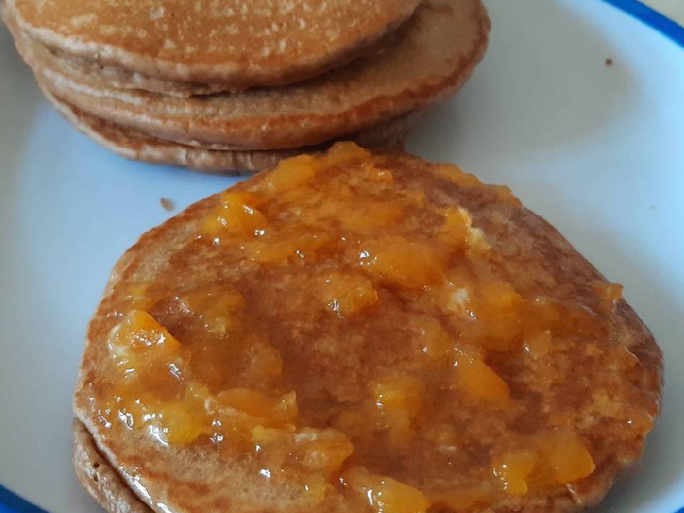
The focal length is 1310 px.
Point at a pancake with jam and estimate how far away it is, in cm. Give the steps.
Pixel: (362, 372)
Edges: (82, 367), (658, 372)
Apparent span = sqrt((658 - 82)^2 + (372 - 367)^2) = 576 px
Real span ≈ 13.0 cm
Distance from the camera = focal length * real span / apparent span = 1310 * 13.0 / 576 = 29.6 cm
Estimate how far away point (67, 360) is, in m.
0.318
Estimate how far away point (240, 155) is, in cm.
35.7
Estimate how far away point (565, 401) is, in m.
0.295
